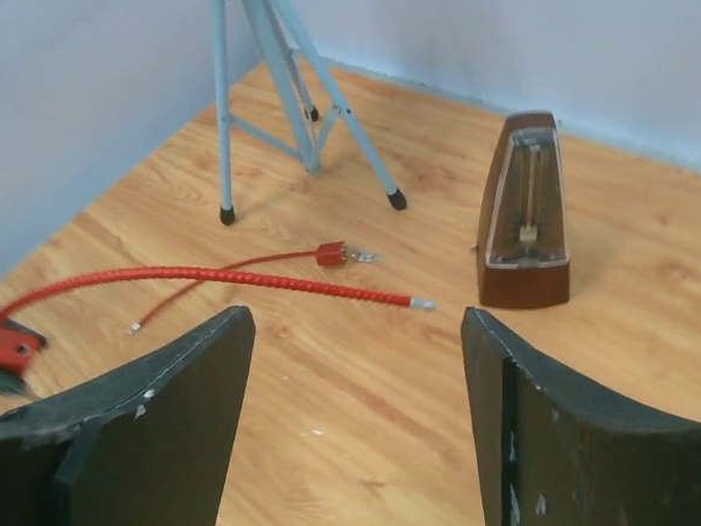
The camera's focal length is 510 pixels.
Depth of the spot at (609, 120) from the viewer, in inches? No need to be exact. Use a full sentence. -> The spot at (609, 120) lies at roughly 25 in from the camera.
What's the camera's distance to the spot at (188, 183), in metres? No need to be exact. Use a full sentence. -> In this image, the depth of the spot at (188, 183) is roughly 0.76 m.
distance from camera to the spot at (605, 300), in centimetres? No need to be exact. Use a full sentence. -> Seen from the camera, the spot at (605, 300) lies at a depth of 51 cm.
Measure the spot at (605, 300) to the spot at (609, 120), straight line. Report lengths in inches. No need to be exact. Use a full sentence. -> The vector from the spot at (605, 300) to the spot at (609, 120) has a length of 11 in.
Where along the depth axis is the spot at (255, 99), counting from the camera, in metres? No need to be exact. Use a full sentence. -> In this image, the depth of the spot at (255, 99) is roughly 0.86 m.
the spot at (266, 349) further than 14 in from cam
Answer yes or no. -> Yes
